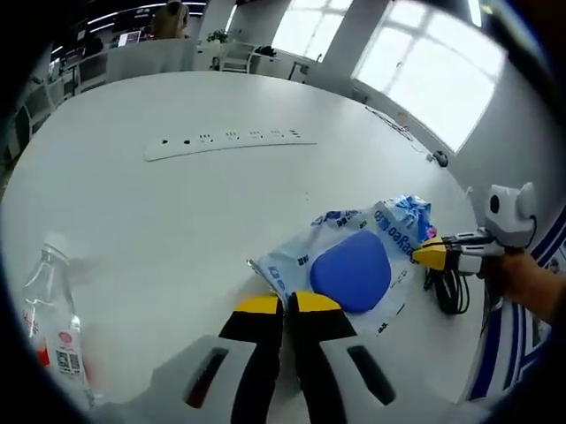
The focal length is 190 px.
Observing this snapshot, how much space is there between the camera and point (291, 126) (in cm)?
35.3

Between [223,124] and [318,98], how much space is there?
56.6 centimetres

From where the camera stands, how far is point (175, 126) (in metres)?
0.235

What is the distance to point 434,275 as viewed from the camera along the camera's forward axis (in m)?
0.197

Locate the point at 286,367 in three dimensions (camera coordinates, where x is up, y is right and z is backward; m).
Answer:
(-0.114, -0.001, -0.099)

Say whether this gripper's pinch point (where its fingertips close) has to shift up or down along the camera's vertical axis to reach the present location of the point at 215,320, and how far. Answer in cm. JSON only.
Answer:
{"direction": "down", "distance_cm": 2.7}

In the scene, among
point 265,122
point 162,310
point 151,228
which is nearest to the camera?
point 162,310

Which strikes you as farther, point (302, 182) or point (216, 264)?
point (302, 182)

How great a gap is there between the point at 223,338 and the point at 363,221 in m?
0.199

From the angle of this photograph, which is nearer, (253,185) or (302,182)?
(253,185)

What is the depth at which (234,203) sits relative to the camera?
0.182 m

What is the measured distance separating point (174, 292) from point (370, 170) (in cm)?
38.0

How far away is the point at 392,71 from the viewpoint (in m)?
1.618

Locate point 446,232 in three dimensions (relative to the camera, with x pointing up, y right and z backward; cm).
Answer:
(-5.6, 38.7, -33.2)

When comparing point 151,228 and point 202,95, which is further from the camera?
point 202,95

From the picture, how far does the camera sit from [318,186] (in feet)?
0.813

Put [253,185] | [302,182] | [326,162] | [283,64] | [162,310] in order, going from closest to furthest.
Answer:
[162,310], [253,185], [302,182], [326,162], [283,64]

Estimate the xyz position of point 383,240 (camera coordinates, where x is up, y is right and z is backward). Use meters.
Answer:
(-0.038, 0.118, -0.208)

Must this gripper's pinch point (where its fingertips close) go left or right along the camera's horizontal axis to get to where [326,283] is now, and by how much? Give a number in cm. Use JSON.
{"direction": "right", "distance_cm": 3.2}

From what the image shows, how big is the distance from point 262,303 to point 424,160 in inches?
40.87

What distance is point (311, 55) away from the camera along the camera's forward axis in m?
2.430

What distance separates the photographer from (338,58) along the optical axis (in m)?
2.042

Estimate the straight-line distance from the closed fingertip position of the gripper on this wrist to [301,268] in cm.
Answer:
1.7

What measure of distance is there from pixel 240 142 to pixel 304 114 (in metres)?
0.265

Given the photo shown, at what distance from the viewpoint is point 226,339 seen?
6.2 cm

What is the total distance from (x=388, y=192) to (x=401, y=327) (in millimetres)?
250

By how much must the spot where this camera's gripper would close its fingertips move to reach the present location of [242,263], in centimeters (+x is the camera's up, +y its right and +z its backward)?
(0.7, -3.5, -2.0)
